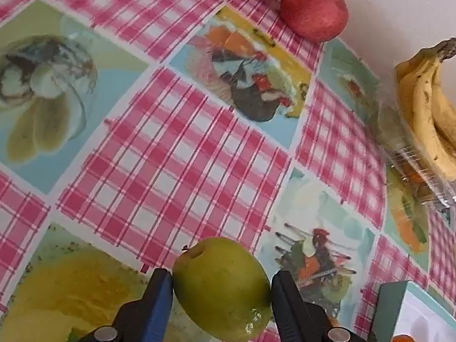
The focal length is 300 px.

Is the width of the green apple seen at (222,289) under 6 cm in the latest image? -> yep
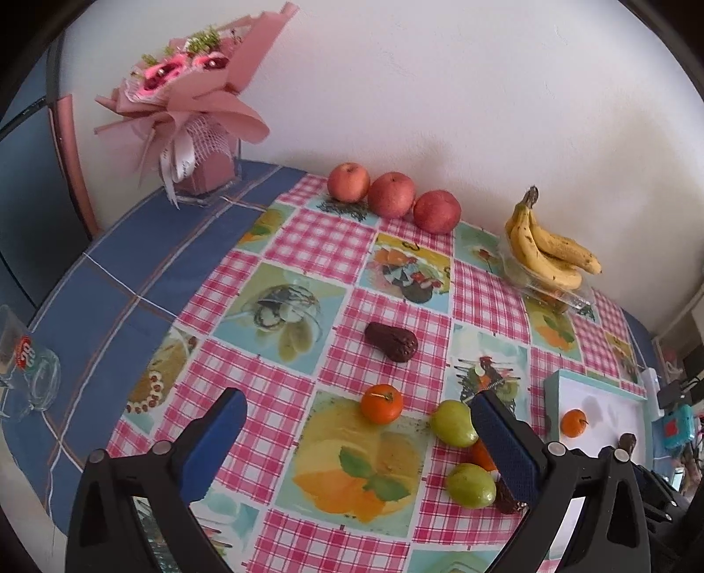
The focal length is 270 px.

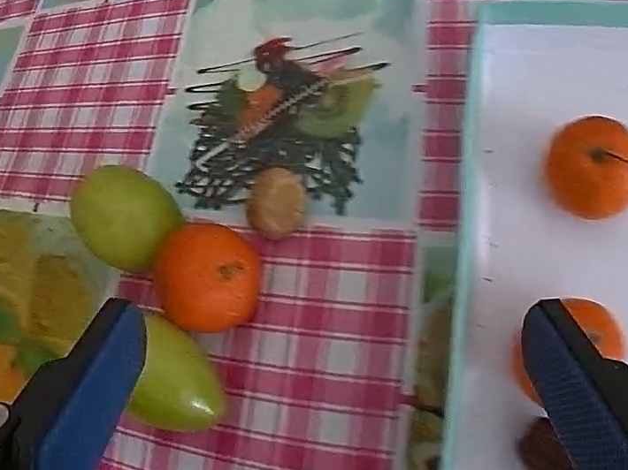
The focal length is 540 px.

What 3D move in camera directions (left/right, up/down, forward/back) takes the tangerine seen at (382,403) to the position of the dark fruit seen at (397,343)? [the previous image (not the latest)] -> right by 1.7 cm; up by 4.6 cm; forward by 4.0 cm
